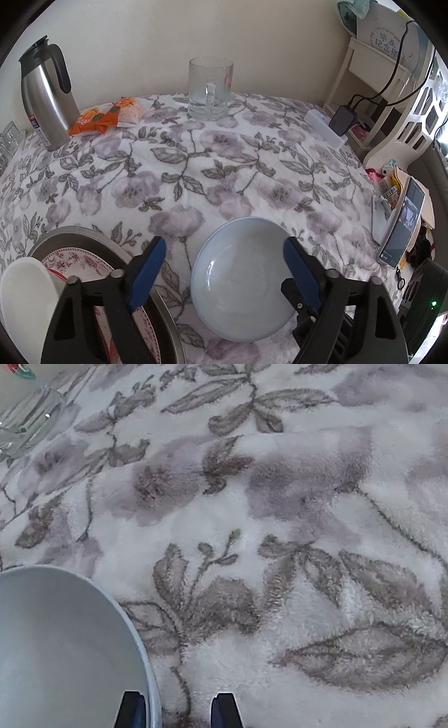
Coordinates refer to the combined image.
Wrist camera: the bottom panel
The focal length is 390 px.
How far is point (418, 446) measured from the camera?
0.148m

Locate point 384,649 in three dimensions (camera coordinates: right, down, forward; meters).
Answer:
(0.054, 0.032, 0.118)

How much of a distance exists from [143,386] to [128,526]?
0.138 metres

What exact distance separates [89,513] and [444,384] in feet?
0.686

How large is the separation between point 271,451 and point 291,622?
8.3cm

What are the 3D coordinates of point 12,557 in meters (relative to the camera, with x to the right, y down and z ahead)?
(-0.149, 0.005, 0.247)

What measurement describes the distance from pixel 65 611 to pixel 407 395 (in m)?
0.186

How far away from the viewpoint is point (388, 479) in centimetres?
14.7

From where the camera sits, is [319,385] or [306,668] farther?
[319,385]

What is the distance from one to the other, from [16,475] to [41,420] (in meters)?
0.058

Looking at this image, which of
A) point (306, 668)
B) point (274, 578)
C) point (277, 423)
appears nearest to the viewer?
point (306, 668)

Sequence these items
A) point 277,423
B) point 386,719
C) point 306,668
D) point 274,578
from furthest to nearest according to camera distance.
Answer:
1. point 277,423
2. point 274,578
3. point 306,668
4. point 386,719

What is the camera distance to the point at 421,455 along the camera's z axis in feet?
0.476

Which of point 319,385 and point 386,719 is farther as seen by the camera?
point 319,385

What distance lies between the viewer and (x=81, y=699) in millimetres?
142

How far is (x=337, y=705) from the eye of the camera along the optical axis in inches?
4.56

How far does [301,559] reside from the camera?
5.79 inches

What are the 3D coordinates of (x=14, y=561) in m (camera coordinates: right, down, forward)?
(-0.146, 0.007, 0.244)

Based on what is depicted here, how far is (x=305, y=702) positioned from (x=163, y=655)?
0.063 m

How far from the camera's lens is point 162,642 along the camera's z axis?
158 mm

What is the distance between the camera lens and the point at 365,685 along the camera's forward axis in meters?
0.115

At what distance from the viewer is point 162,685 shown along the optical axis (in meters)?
0.147
